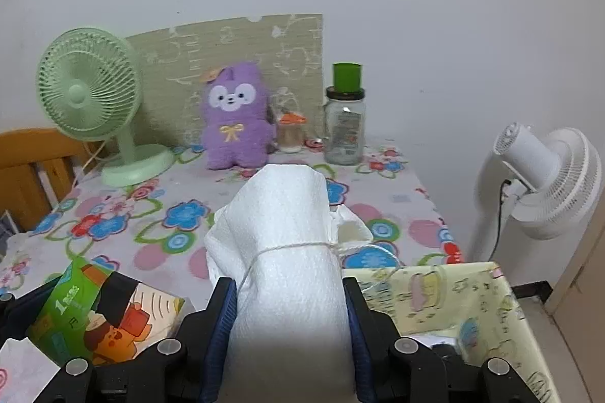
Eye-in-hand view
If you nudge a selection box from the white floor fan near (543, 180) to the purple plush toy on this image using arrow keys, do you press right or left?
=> left
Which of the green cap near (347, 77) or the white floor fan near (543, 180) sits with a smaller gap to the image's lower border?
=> the white floor fan
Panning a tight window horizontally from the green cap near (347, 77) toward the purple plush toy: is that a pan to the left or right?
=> left
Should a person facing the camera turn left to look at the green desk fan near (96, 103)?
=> no
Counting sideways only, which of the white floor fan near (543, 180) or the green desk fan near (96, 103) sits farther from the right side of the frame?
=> the green desk fan
